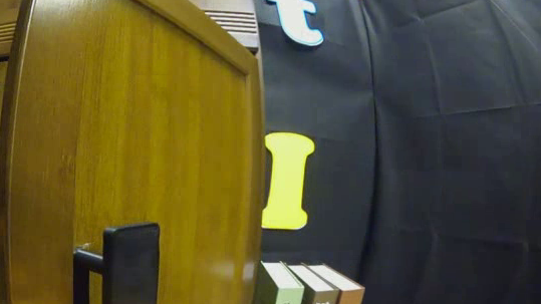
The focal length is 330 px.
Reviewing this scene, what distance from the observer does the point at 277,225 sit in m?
0.992

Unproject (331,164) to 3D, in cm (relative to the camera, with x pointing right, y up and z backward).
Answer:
(21.0, -4.2, -107.4)

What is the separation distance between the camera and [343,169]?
42.91 inches

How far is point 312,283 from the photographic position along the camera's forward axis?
481 millimetres

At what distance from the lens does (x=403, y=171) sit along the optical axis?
40.60 inches

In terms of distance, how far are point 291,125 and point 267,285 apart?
618 mm

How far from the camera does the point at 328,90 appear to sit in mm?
1100

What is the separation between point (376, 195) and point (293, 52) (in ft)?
2.000

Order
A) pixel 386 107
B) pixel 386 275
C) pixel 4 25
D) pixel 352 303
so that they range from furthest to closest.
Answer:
1. pixel 386 107
2. pixel 386 275
3. pixel 352 303
4. pixel 4 25

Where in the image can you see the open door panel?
[134, 155]

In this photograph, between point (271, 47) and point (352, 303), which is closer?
point (352, 303)

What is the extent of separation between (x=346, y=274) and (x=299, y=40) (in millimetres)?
912

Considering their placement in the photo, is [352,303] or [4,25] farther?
[352,303]

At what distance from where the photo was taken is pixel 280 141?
1.011m

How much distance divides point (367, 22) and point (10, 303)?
1.438m

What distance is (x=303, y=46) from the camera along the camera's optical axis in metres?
1.090

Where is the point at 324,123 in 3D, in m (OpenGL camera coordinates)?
(0.188, 0.104, -1.078)

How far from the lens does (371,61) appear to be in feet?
3.925
